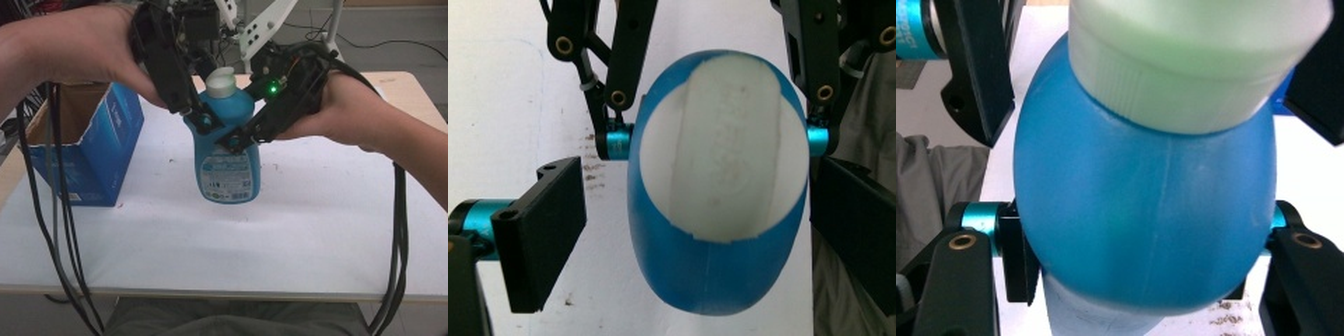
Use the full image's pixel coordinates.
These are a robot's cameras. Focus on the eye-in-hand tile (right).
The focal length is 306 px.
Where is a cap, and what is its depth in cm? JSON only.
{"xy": [1197, 56], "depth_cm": 3.3}
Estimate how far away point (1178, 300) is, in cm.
5.1
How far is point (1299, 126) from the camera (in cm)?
37.2
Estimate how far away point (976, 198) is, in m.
0.37
